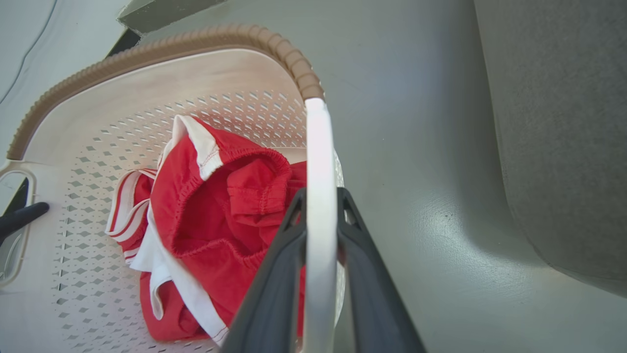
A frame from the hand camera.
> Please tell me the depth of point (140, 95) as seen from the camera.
7.4 inches from the camera.
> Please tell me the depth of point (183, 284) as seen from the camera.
8.0 inches from the camera.
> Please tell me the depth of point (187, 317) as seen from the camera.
8.2 inches from the camera.
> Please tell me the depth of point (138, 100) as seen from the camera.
7.6 inches from the camera.
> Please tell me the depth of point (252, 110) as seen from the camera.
7.5 inches from the camera.
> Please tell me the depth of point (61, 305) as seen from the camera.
8.2 inches from the camera.
